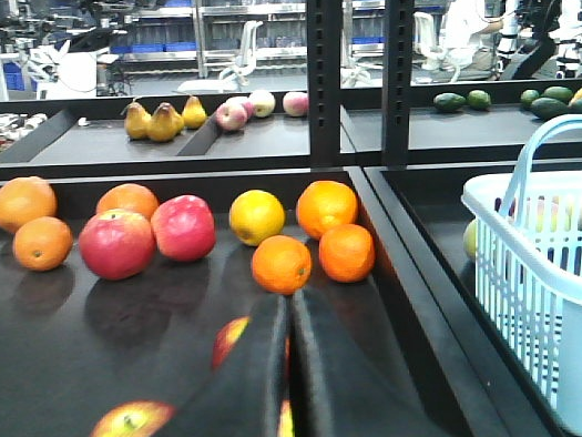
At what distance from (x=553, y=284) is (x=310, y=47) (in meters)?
0.600

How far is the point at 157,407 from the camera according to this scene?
40.7 cm

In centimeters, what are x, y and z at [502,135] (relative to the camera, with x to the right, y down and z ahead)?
(52.8, -20.7, 137.0)

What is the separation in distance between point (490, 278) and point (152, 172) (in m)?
0.684

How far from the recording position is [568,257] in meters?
0.676

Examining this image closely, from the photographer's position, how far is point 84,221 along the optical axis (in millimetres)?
952

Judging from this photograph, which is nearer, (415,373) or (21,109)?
(415,373)

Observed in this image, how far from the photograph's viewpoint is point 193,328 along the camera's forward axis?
0.636 metres

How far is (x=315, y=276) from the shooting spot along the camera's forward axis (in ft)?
2.424

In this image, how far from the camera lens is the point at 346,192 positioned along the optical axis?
32.42 inches

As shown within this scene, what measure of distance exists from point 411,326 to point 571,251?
10.09 inches

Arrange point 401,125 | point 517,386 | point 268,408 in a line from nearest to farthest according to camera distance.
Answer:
point 268,408 → point 517,386 → point 401,125

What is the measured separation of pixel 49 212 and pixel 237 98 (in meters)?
0.842

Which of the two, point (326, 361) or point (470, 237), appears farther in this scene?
point (470, 237)

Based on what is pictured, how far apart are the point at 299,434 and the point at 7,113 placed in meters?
1.857

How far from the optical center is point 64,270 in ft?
2.584

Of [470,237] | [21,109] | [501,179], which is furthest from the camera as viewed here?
[21,109]

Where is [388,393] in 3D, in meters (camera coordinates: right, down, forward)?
(0.014, 0.025, 0.080)

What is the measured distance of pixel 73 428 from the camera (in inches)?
19.50

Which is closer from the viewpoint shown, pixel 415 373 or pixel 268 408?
pixel 268 408

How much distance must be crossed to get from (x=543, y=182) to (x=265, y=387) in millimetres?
630

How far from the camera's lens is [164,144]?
143.7 cm

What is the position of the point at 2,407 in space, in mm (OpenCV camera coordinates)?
(-268, 176, 523)
